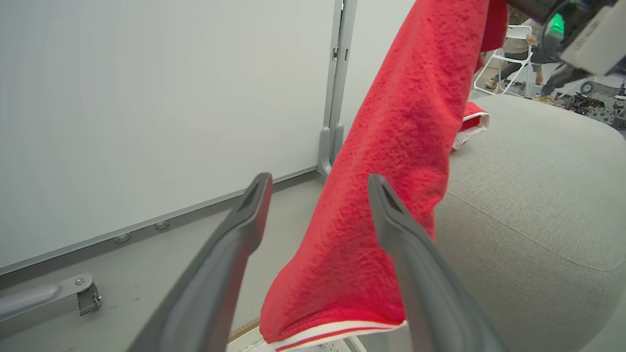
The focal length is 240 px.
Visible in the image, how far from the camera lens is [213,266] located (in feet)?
0.21

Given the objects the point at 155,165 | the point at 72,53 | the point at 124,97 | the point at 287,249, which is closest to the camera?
the point at 72,53

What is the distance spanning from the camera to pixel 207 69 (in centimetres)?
55.6

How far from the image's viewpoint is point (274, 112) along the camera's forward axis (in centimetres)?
72.1

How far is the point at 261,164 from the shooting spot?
78.0cm

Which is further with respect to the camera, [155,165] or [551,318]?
[155,165]

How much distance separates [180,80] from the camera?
53.3cm

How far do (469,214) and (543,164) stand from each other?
0.24 m

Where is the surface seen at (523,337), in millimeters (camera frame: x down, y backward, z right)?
(270, -353, 335)

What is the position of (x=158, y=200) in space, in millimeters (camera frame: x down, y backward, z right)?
(89, -630, -414)

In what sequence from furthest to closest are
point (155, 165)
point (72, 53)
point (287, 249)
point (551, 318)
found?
point (287, 249) > point (155, 165) > point (72, 53) > point (551, 318)

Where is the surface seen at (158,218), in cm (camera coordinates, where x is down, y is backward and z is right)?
(14.3, -65.2, -43.1)

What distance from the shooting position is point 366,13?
75.8cm

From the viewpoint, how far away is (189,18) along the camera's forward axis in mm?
488

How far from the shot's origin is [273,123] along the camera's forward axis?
2.413ft

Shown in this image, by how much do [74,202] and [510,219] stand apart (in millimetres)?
869

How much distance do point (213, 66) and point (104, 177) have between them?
1.179 ft

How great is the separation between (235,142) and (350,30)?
50.7 cm

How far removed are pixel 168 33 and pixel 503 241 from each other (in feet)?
2.40

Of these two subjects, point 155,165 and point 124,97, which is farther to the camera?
point 155,165

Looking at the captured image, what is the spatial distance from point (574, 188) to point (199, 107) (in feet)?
2.64

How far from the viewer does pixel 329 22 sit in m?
0.69

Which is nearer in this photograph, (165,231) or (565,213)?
(565,213)
